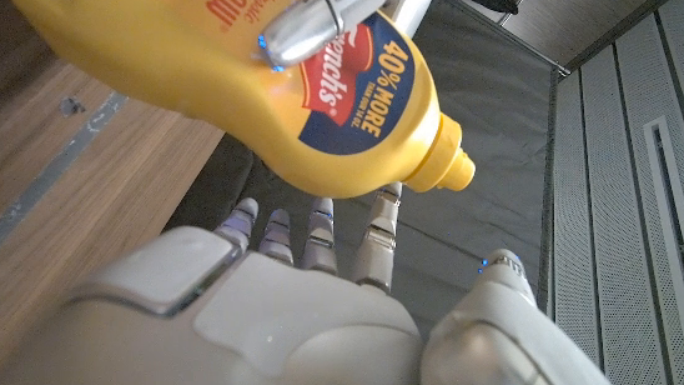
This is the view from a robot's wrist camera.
Estimate depth: the surface at [220, 166]. (in m) Round it.
0.54
Is the surface at [386, 126] nearer to the camera than the surface at [624, 150], or the other way round?
surface at [386, 126]
ok so the surface at [31, 153] and the surface at [65, 194], which one is further away from the camera in this shot
surface at [65, 194]
Find the depth of the surface at [66, 206]. (in m) Round it.
0.25
how far apart the surface at [386, 126] and the surface at [624, 150]
(in m) Round it.
1.67
I'd like the distance from the camera to the surface at [53, 119]. (in m) Round it.
0.21
Distance, the surface at [220, 166] to the surface at [53, 119] in m? Round it.
0.33
